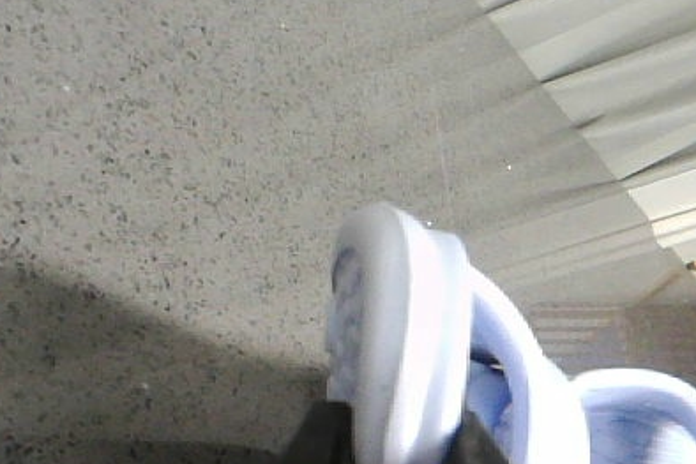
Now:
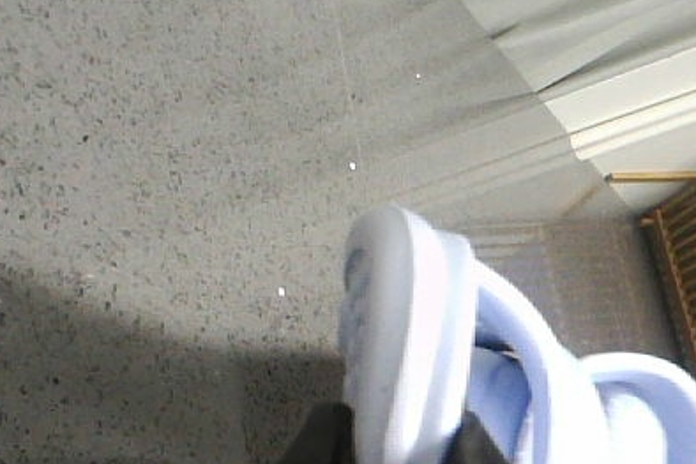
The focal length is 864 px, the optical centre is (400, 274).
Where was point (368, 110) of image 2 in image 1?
[456, 196]
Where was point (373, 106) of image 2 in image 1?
[461, 192]
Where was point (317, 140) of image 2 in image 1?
hidden
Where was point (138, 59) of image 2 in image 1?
[256, 150]
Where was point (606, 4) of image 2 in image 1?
[692, 98]
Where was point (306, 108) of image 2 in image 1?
[400, 194]
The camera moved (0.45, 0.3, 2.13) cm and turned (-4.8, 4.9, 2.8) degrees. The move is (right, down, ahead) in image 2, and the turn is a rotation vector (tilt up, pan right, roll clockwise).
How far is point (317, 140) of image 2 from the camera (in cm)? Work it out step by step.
Match in image 1: hidden, so can't triangulate
Estimated depth ≈ 43.8 cm
